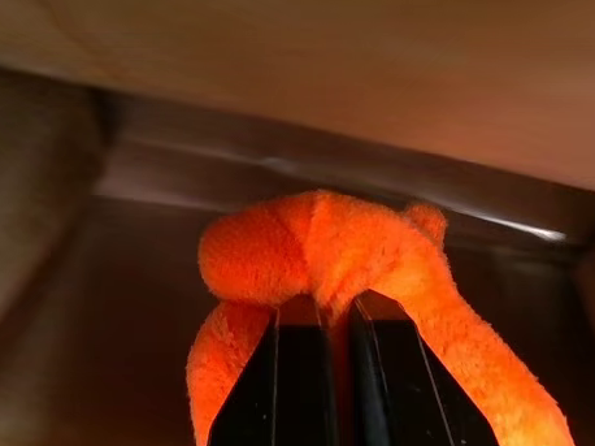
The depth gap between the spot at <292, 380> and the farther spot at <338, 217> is 1.5 in.
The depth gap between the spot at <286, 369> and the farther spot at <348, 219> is 1.4 in.
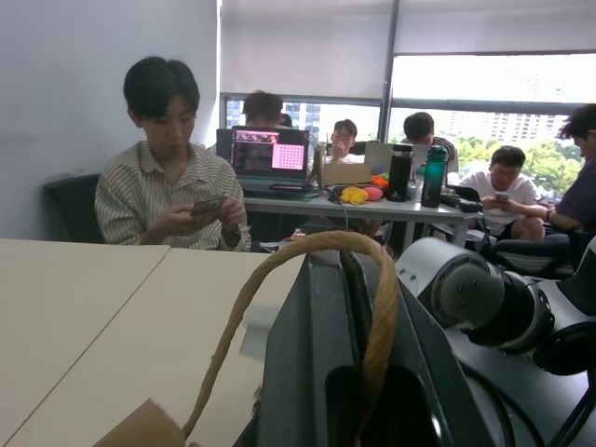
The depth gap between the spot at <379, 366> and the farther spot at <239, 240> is 36.4 in.
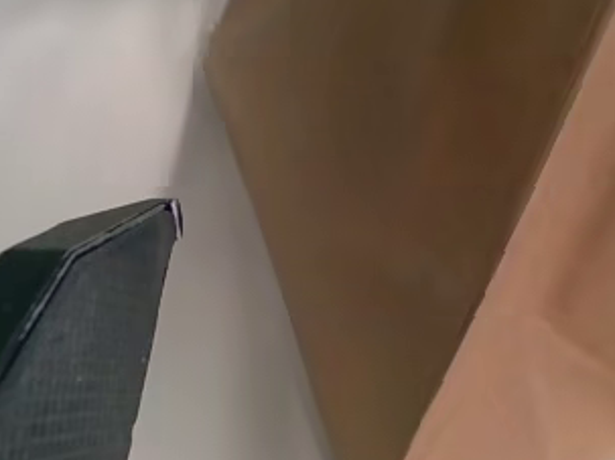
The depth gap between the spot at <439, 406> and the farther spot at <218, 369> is 2.2 in.
